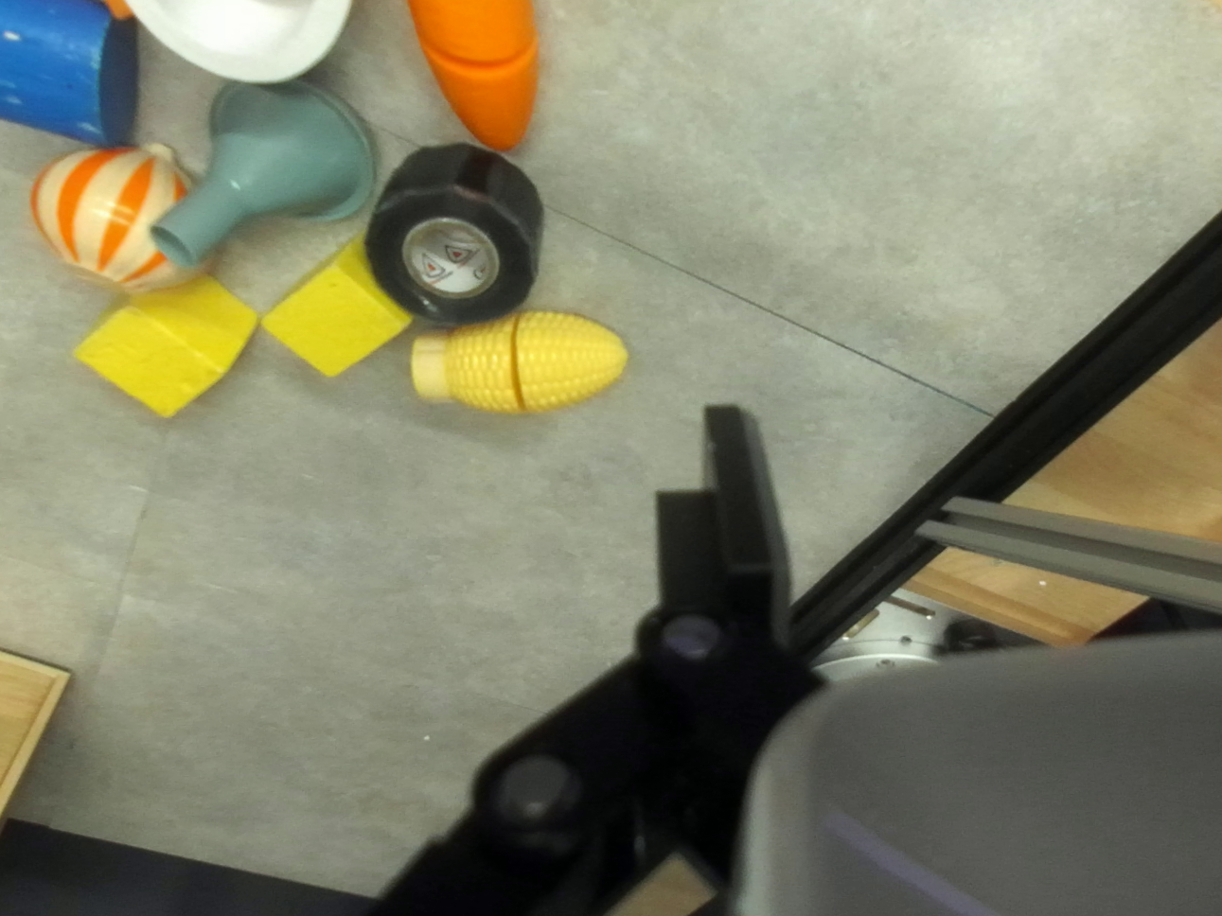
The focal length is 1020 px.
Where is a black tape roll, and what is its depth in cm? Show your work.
Position in the image: (458, 216)
Edge pixels: (374, 211), (537, 257)
Span in the image = sqrt((537 - 374)^2 + (257 - 211)^2) = 169 px
True span: about 5.3 cm
Depth = focal length * true span / span in the image = 1020 * 5.3 / 169 = 32.0 cm
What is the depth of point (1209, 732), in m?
0.074
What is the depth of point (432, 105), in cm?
32.9
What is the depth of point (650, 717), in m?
0.103
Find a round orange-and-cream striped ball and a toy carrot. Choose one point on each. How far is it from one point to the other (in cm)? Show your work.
Round orange-and-cream striped ball: pixel (104, 190), depth: about 30.9 cm
Toy carrot: pixel (489, 77), depth: about 29.1 cm
Gap across the image: about 12.3 cm
Depth gap = 30.9 - 29.1 = 1.8 cm
Total distance = sqrt(gap across the image^2 + depth gap^2) = sqrt(12.3^2 + 1.8^2) = 12.4 cm
